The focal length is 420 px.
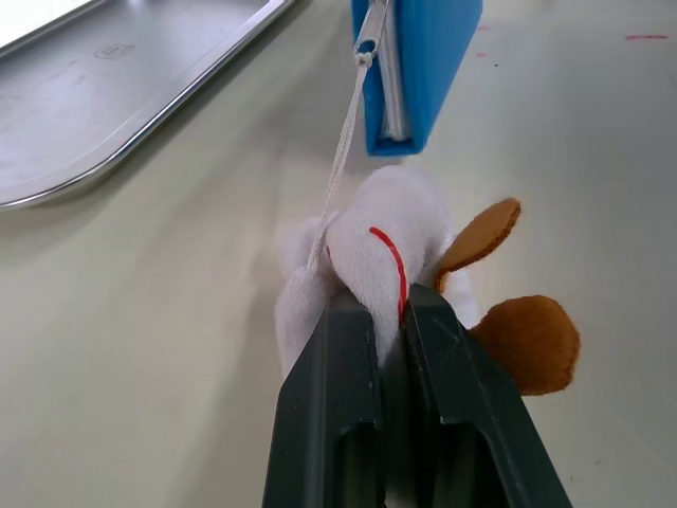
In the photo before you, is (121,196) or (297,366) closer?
(297,366)

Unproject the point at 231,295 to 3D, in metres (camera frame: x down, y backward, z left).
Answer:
(0.014, -0.132, 0.034)

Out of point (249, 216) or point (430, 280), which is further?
point (249, 216)

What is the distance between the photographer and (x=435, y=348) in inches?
2.74

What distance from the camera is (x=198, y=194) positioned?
166mm

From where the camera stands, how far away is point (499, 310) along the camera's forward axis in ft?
0.245

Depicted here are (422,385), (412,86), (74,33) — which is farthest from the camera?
(74,33)

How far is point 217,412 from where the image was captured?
10.9cm

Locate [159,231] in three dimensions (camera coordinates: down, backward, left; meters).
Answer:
(-0.008, -0.154, 0.066)

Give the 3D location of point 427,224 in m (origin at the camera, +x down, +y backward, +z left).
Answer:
(-0.007, -0.102, -0.022)

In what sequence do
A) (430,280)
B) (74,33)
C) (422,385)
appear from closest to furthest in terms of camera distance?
(422,385), (430,280), (74,33)

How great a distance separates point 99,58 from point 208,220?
7.53 inches

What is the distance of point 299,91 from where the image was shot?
208mm

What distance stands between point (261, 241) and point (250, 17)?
0.619 ft

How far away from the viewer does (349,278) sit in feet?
0.276

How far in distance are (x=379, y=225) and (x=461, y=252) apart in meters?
0.020

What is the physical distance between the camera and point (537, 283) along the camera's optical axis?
12.8 cm

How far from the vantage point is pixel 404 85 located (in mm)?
138

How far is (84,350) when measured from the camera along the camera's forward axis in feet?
0.406

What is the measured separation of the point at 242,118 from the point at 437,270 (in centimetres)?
14.2

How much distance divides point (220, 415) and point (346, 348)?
2.29 inches

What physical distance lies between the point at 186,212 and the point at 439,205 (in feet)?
0.324

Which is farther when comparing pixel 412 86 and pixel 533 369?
pixel 412 86
